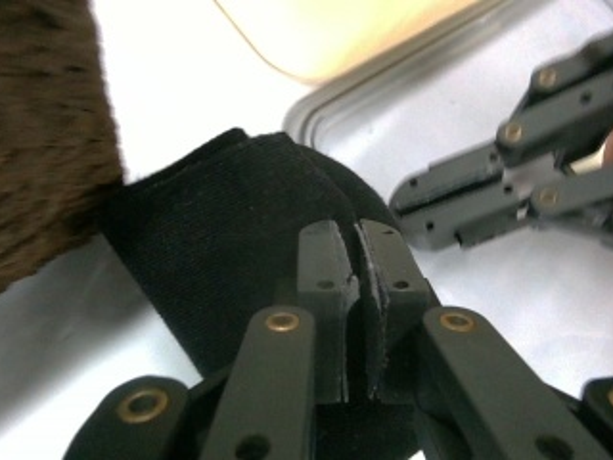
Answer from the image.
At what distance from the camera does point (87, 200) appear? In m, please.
0.104 m

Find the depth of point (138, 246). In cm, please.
9.5 cm

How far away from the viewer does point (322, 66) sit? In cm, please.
16.7 cm

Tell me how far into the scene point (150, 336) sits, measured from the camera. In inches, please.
5.0 in

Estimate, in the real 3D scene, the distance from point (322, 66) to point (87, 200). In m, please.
0.106 m

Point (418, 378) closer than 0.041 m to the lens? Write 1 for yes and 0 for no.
0

